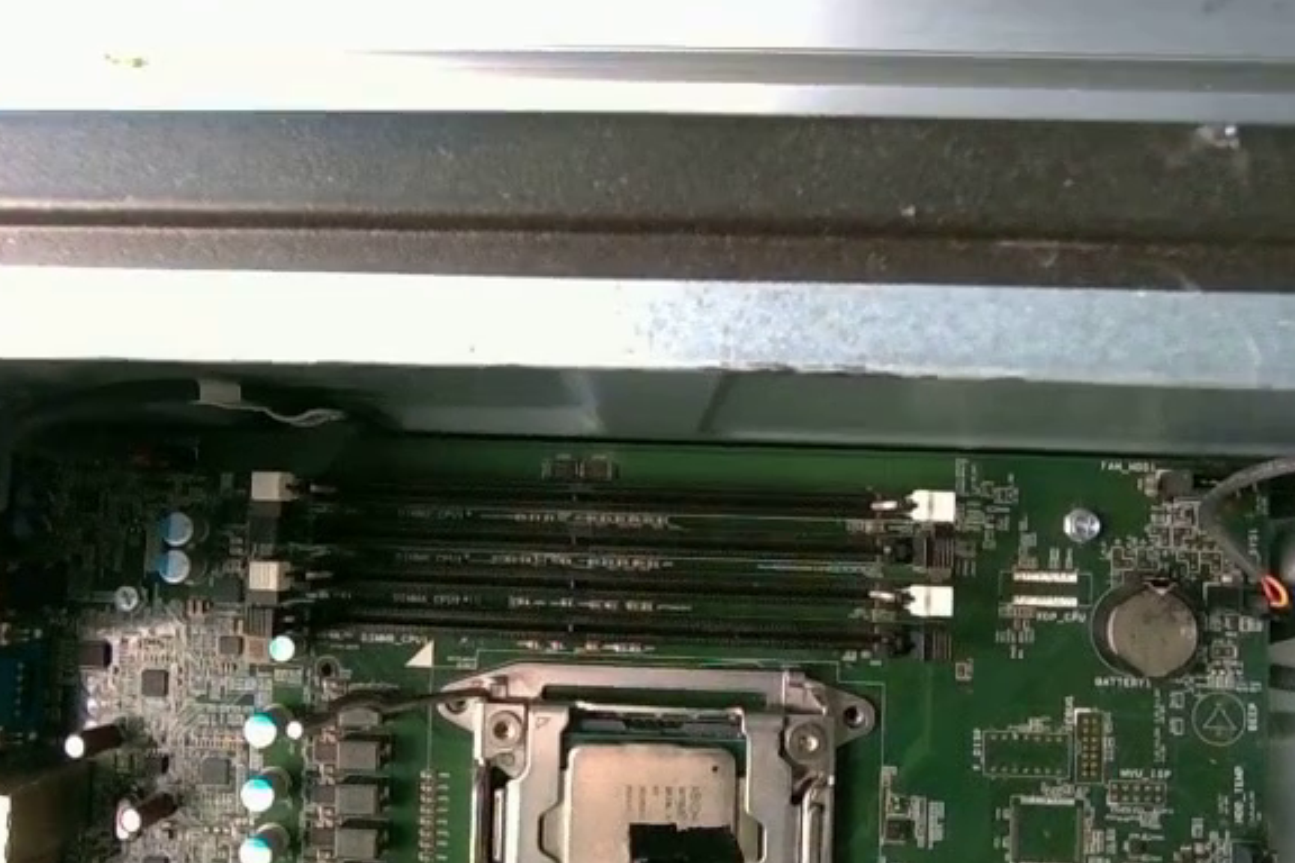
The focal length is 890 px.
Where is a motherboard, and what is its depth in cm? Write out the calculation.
Pixel: (376, 702)
Edge pixels: (44, 729), (1264, 723)
Size in the image = sqrt((1264 - 44)**2 + (729 - 723)**2) = 1220 px
True size ~ 29.3 cm
Distance from the camera = focal length * true size / size in the image = 890 * 29.3 / 1220 = 21.4 cm
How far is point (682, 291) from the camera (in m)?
0.065
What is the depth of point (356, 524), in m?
0.215
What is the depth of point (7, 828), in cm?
18.8
